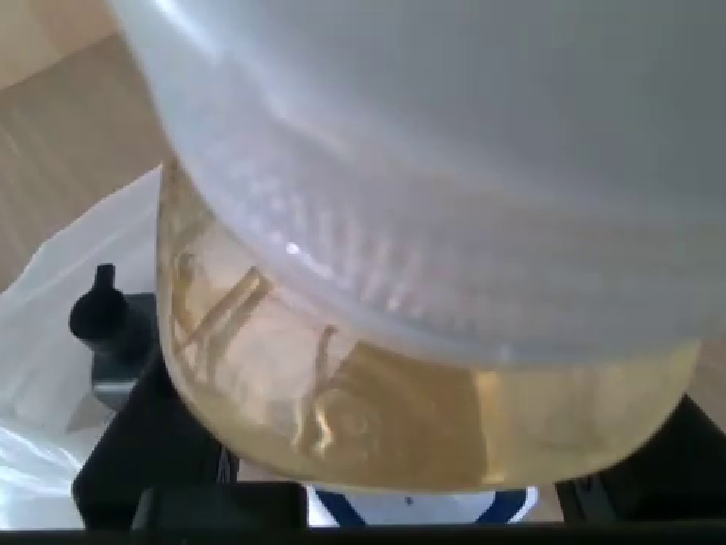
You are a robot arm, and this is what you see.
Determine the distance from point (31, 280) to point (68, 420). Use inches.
Best guess: 3.9 inches.
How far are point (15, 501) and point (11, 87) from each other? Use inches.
Somewhere around 19.9 inches.
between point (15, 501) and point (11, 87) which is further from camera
That would be point (11, 87).
